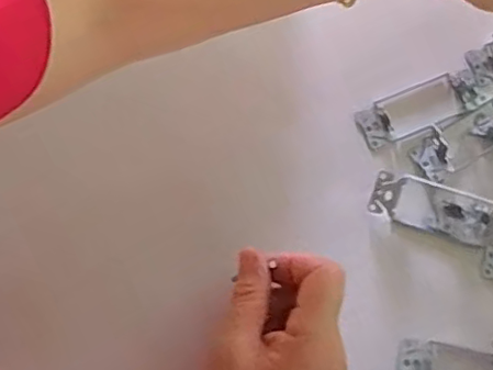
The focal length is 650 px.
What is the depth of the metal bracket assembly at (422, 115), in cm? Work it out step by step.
Opposite edges: (361, 133), (488, 82)
Physical size ≈ 11.0 cm
Size in pixels = √((488 - 361)² + (133 - 82)²) = 137 px
Distance = focal length · physical size / size in pixels = 650 · 11.0 / 137 = 52.2 cm
